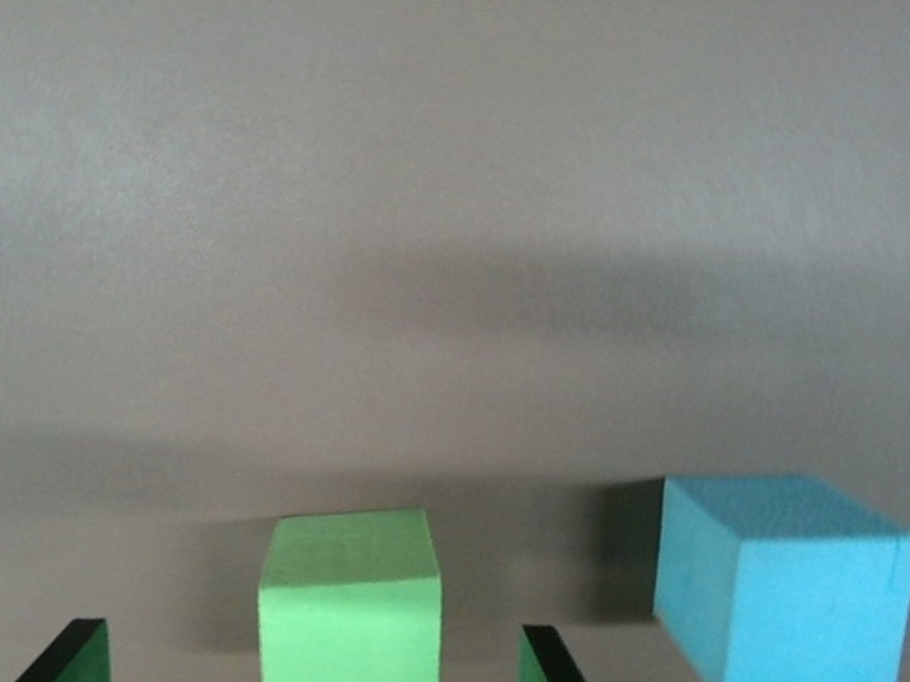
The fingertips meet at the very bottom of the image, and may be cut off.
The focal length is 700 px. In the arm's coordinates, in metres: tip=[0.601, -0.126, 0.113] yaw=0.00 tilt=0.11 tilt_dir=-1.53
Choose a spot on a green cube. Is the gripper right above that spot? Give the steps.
Green cube: at (349, 580)
Spot straight below the gripper: (331, 490)
Error right in the picture ≈ 0.007 m
Error up in the picture ≈ -0.011 m
Picture right, in the arm's axes = (cos(yaw), sin(yaw)) = (cos(0.00), sin(0.00)) = (1.000, 0.000)
Picture up, in the arm's axes = (-sin(yaw), cos(yaw)) = (0.000, 1.000)
Move = error right * picture right + error up * picture up = 0.007 * (1.000, 0.000) + (-0.011) * (0.000, 1.000) = (0.007, -0.011) m
Target = tip + move = (0.601, -0.126) + (0.007, -0.011) = (0.608, -0.137) m
Length of the move = sqrt(0.007^2 + (-0.011)^2) = 0.013 m
Lined up (within 0.02 m)? 0.013 < 0.02, so yes
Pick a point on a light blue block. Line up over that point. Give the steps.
Light blue block: at (786, 580)
Spot straight below the gripper: (331, 490)
Error right in the picture ≈ 0.151 m
Error up in the picture ≈ -0.014 m
Picture right, in the arm's axes = (cos(yaw), sin(yaw)) = (cos(0.00), sin(0.00)) = (1.000, 0.000)
Picture up, in the arm's axes = (-sin(yaw), cos(yaw)) = (0.000, 1.000)
Move = error right * picture right + error up * picture up = 0.151 * (1.000, 0.000) + (-0.014) * (0.000, 1.000) = (0.151, -0.014) m
Target = tip + move = (0.601, -0.126) + (0.151, -0.014) = (0.752, -0.140) m
Length of the move = sqrt(0.151^2 + (-0.014)^2) = 0.152 m
Lined up before moving (within 0.02 m)? 0.152 >= 0.02, so no
